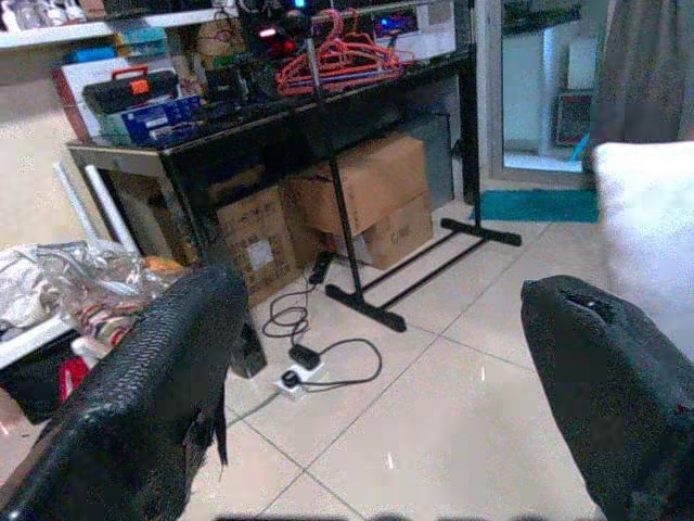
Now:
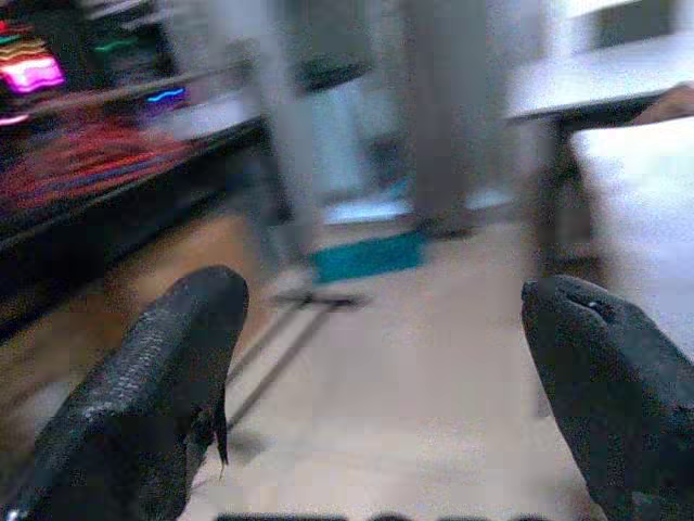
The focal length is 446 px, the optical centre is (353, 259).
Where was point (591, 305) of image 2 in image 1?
on the gripper
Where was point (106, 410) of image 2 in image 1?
on the gripper
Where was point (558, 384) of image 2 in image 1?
on the gripper
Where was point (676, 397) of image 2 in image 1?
on the gripper
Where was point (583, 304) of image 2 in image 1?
on the gripper
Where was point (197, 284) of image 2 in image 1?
on the gripper
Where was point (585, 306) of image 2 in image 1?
on the gripper
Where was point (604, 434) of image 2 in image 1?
on the gripper
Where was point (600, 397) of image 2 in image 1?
on the gripper
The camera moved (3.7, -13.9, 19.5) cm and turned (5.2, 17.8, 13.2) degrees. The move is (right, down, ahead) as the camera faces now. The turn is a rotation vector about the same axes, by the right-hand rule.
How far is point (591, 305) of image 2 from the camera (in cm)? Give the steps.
Match in image 1: it moves with the camera, so can't triangulate
Depth by eye ≈ 7.6 cm
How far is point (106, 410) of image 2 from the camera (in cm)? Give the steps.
Match in image 1: it moves with the camera, so can't triangulate
Depth by eye ≈ 5.7 cm
